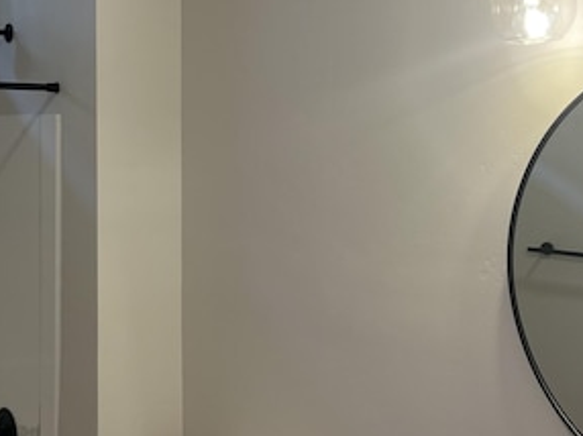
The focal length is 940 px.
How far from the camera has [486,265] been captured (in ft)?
6.17

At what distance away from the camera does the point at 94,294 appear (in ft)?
7.99

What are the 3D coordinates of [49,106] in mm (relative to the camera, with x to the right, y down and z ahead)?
(-670, -309, 2559)

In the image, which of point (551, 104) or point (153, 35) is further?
point (153, 35)

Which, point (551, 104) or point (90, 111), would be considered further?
point (90, 111)

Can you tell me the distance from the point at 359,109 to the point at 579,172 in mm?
534

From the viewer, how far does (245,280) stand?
7.88ft

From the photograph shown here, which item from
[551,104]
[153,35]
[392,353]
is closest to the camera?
[551,104]

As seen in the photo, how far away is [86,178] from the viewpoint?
243 cm

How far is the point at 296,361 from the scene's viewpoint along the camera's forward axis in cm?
229

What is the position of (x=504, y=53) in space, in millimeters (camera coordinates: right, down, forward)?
(391, -307, 1817)

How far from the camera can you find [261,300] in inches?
93.0

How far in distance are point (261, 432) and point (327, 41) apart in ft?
3.19

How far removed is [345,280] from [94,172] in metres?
0.72

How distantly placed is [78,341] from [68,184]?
0.42 meters

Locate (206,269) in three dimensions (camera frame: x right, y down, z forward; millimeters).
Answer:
(-226, 138, 2514)

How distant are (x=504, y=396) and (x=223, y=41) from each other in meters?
1.10

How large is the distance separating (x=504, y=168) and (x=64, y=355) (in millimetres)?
1345

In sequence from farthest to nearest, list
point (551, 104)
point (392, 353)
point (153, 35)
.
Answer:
1. point (153, 35)
2. point (392, 353)
3. point (551, 104)

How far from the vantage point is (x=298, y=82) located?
7.30ft

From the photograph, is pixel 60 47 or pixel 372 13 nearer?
pixel 372 13

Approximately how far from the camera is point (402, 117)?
201 cm

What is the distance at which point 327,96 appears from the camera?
2.16m
